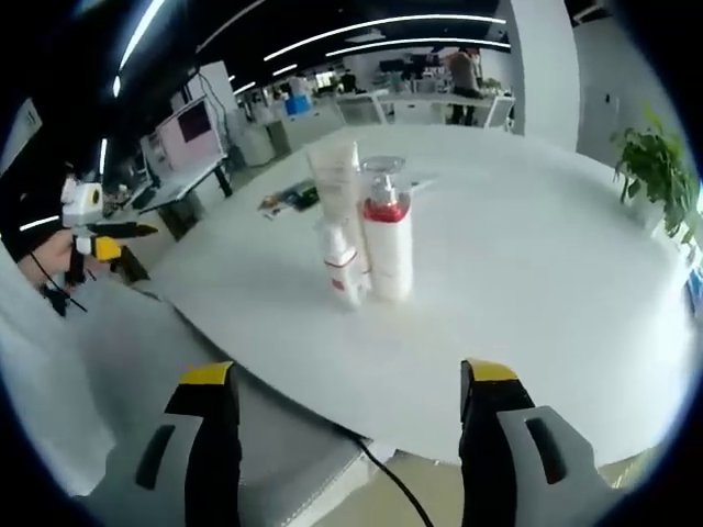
For point (258, 90) versus the white counter located at (527, 286), closer to the camera is the white counter located at (527, 286).
The range from the camera to point (169, 363) is 24 cm.
The depth of point (223, 323) is 31 cm.
From where the picture was taken, point (319, 296) is about 31 cm away.
The vector from point (169, 363) to the white counter located at (527, 286) has a length of 52 cm.
Seen from the camera, of point (248, 221) and point (460, 336) the further one is point (248, 221).
